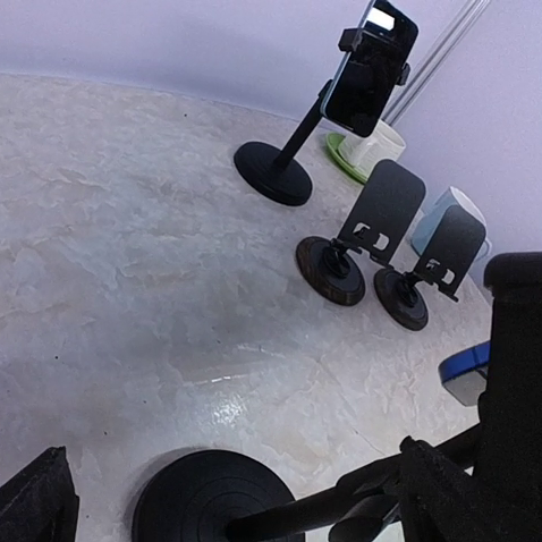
To aim straight at the phone stand at <209, 499>, how far up or down in the gripper frame should the gripper travel? Give it in centimetres. Roughly is fine. Return JSON. Positive means up.
=> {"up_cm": -13}
How far away does the phone stand at <209, 499> sit from the point where this was shot? Give it in centimetres. Roughly is fine. Return JSON.
=> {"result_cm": 22}
Does the phone stand at <209, 499> lie on the left-hand or right-hand side of the gripper? Return JSON.
=> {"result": "left"}
